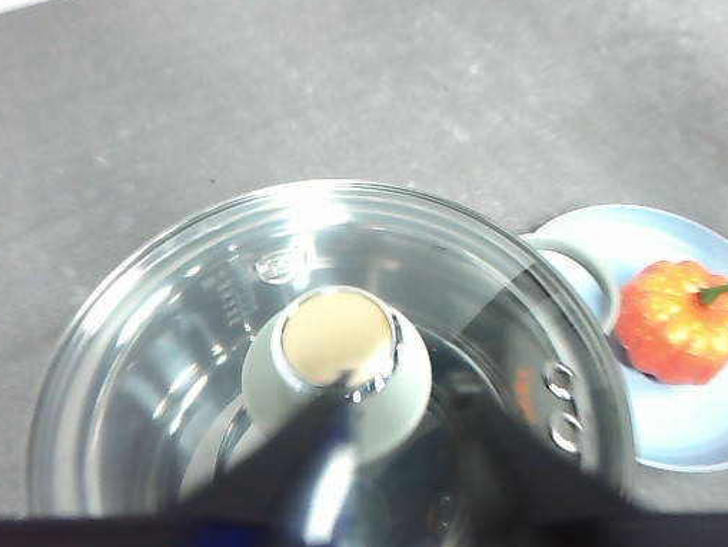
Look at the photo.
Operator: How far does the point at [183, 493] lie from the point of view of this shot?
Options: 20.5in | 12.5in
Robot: 12.5in
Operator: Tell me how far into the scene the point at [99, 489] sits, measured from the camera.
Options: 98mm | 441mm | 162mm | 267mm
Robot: 267mm
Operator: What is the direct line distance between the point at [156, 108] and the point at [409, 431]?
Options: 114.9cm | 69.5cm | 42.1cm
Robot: 42.1cm
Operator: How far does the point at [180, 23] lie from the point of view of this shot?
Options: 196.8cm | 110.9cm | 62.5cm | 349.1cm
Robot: 62.5cm
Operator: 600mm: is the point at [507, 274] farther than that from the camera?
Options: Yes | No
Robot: No
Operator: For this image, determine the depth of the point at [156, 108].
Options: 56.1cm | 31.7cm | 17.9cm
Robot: 56.1cm
